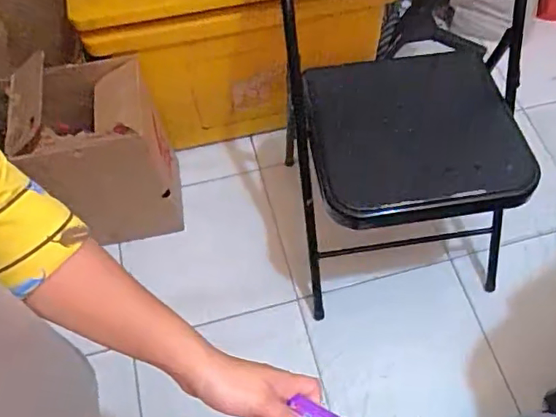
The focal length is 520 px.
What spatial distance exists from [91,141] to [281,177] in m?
0.552

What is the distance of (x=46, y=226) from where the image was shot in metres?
0.385

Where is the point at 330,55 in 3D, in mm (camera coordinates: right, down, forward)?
(131, -375, 1296)

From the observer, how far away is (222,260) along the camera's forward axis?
4.395ft

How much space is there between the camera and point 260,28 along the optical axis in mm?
1190

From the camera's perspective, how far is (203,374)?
407 millimetres

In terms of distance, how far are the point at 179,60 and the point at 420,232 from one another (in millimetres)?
664

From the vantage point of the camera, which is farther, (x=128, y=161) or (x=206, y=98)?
(x=206, y=98)

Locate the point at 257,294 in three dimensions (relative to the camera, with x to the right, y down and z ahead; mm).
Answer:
(-50, 214, 1288)

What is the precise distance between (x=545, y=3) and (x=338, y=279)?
1.060 metres

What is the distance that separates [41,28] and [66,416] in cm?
113.9

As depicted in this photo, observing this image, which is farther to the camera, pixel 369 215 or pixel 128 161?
pixel 128 161

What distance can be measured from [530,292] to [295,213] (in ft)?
2.055

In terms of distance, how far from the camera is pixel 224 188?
1.444 meters

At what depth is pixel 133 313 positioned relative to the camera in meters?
0.400

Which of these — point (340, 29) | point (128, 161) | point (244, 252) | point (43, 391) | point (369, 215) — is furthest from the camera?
point (244, 252)

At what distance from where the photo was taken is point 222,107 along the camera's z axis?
1.360 meters

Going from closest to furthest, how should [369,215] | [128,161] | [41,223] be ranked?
[41,223]
[369,215]
[128,161]

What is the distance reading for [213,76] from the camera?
4.202ft

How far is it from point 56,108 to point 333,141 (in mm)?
598

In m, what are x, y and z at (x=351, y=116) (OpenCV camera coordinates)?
(0.152, -0.190, 1.084)

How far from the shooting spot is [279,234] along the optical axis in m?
1.364

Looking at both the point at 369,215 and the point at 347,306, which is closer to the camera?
the point at 369,215
